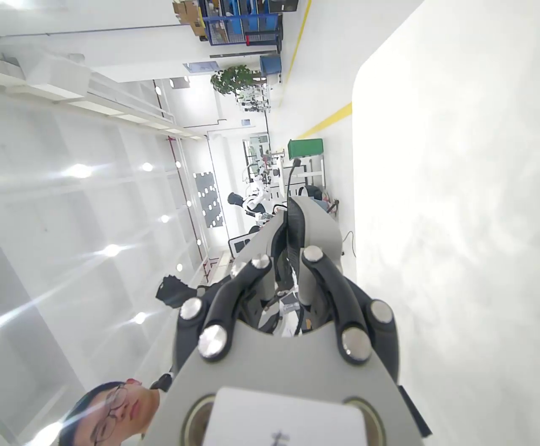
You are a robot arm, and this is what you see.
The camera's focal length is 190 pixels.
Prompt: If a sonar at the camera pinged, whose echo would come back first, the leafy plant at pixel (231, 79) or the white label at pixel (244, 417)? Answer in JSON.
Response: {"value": "the white label"}

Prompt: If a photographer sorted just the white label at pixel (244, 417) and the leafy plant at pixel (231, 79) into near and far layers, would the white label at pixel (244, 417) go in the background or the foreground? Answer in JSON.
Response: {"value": "the foreground"}

